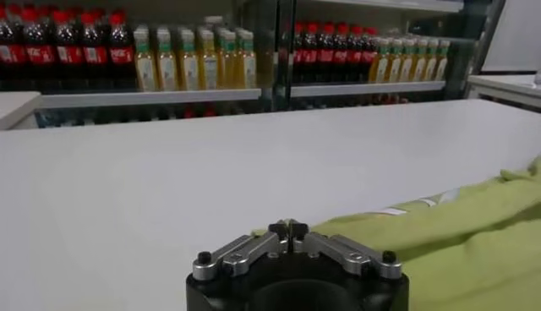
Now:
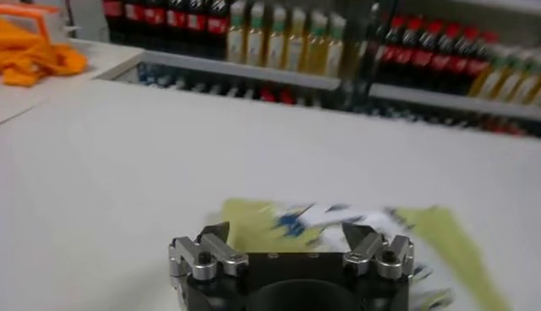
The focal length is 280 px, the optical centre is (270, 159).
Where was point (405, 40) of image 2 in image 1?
[308, 43]
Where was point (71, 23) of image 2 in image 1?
out of view
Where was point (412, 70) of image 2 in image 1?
[321, 68]
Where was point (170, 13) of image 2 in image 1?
[61, 49]
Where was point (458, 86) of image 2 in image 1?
[359, 75]
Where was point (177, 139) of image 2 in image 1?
[128, 174]
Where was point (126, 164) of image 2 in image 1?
[76, 217]
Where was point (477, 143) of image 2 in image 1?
[398, 114]
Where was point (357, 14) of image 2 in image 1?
[260, 27]
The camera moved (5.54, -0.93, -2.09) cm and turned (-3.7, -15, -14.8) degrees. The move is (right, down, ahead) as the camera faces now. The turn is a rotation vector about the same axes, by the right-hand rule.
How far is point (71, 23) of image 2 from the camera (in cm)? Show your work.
Same point in image 1: out of view, so can't triangulate
Depth ≈ 87.1 cm
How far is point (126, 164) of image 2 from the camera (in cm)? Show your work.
Same point in image 1: (76, 217)
Lens distortion: small
With the camera's turn undone = (76, 217) rotated by (3.7, 15, 14.8) degrees = (165, 156)
Parallax in x = 165 - 126 = 39 px
Pixels from centre = 165 - 270 = -105 px
Depth = (focal length · move right - pixels from centre · move ahead) / parallax = (280 · 5.54 - (-105) · (-2.09)) / 39 = (1551.2 - 219.45) / 39 = 1331.75 / 39 = 34.1 cm
